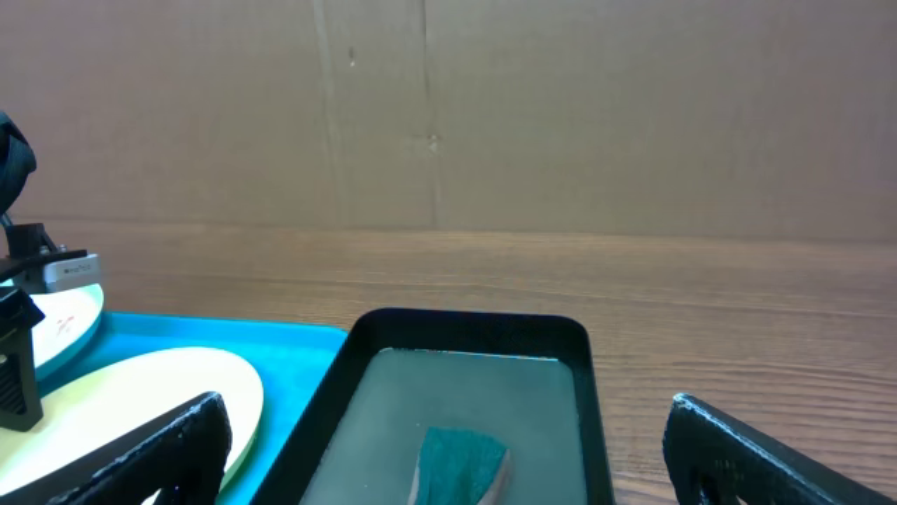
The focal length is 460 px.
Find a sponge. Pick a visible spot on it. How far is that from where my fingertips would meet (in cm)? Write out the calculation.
Where the fingertips would meet: at (443, 418), depth ≈ 9.5 cm
Sponge: at (460, 460), depth ≈ 26.4 cm
Forward = object depth - fingertip depth = 26.4 - 9.5 = 16.9 cm
Right of the fingertips ≈ 1.0 cm
Down from the fingertips ≈ 8.8 cm
Distance = sqrt(forward^2 + right^2 + down^2) = sqrt(16.9^2 + 1.0^2 + 8.8^2) = 19.1 cm
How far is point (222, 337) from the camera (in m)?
0.44
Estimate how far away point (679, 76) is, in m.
0.52
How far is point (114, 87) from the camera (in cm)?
66.7
